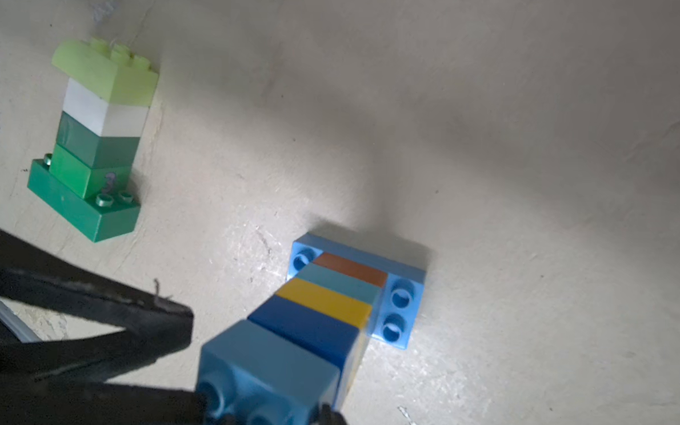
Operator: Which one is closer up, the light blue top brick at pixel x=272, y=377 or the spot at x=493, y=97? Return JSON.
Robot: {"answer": "light blue top brick at pixel x=272, y=377"}
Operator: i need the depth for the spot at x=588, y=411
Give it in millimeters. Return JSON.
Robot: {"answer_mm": 186}
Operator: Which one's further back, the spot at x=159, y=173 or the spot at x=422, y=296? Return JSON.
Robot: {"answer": "spot at x=159, y=173"}
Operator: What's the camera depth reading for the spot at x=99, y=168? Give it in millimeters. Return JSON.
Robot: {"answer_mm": 204}
